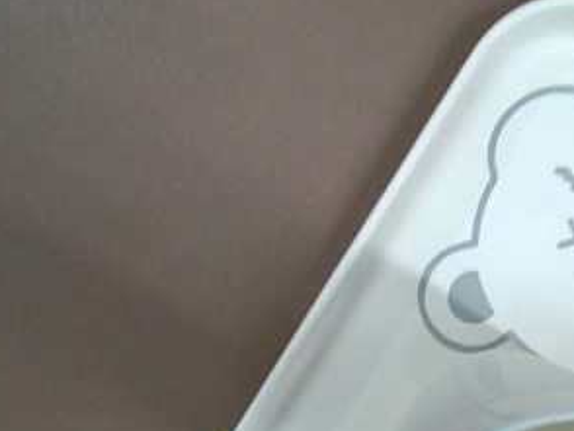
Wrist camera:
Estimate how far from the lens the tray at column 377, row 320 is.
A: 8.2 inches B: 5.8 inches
A
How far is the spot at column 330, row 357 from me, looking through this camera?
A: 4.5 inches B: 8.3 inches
B
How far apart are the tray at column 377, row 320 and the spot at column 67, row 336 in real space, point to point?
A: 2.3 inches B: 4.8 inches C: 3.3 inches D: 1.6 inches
C
